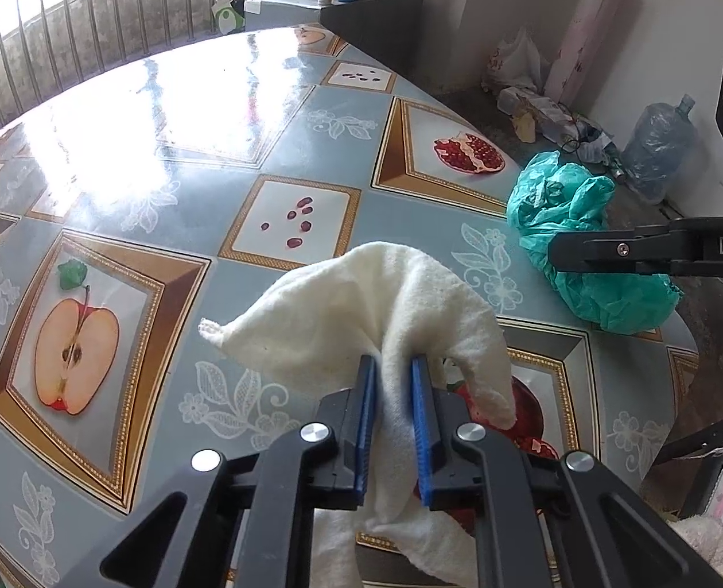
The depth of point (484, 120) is 118 cm.
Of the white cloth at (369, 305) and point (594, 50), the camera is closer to the white cloth at (369, 305).
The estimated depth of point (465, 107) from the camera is 121 cm.
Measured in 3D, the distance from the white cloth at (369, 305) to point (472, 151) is 18 cm.
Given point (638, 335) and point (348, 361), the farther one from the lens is point (638, 335).
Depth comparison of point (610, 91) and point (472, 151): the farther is point (610, 91).
